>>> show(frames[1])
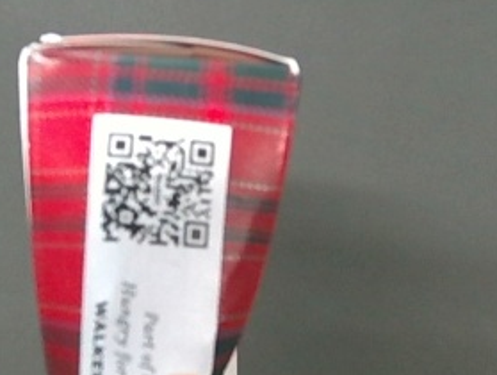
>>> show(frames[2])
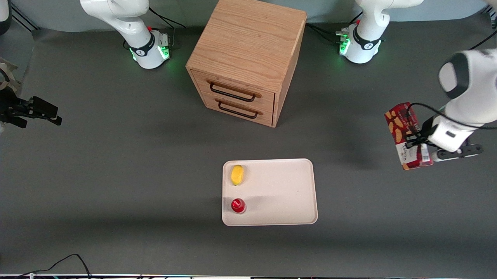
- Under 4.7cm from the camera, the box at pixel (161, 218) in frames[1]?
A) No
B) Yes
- A) No
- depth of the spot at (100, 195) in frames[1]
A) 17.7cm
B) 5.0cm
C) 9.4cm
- C) 9.4cm
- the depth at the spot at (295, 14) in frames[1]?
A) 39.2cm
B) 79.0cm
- A) 39.2cm
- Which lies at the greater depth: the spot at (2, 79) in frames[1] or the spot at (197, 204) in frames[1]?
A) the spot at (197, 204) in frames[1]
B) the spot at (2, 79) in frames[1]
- B) the spot at (2, 79) in frames[1]
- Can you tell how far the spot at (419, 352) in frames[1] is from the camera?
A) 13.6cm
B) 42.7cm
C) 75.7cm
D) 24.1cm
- B) 42.7cm
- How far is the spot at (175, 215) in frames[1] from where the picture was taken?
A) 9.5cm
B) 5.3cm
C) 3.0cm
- A) 9.5cm
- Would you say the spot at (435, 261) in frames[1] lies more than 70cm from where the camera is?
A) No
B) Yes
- A) No
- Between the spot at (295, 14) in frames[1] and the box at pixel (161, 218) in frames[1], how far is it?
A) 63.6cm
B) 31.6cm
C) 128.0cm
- B) 31.6cm
